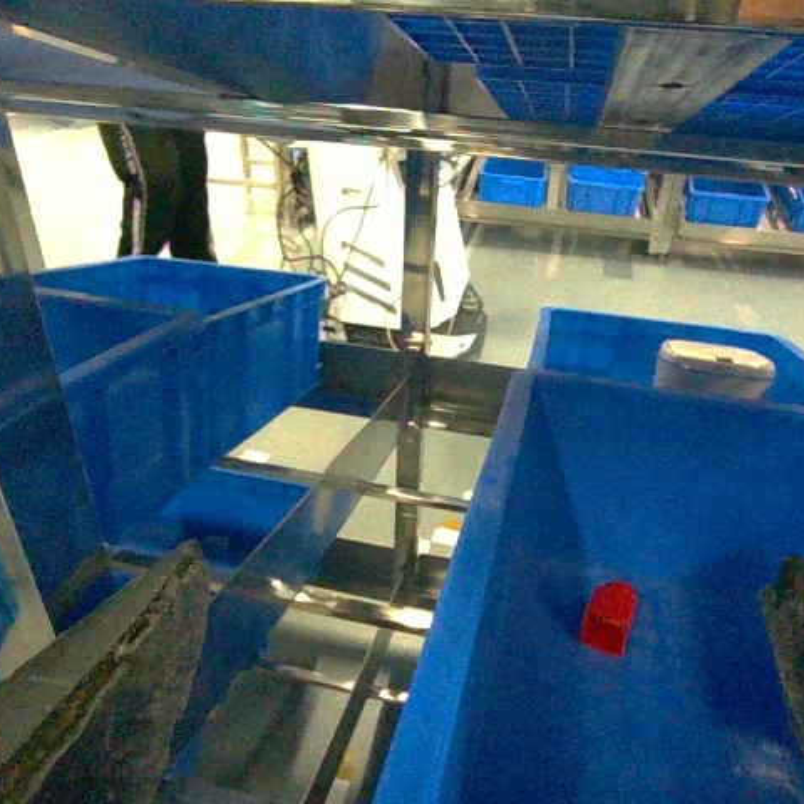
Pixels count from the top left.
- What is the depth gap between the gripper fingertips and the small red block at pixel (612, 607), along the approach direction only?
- ~280 mm
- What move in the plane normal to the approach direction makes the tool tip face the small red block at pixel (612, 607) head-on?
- 123 mm right, 299 mm down
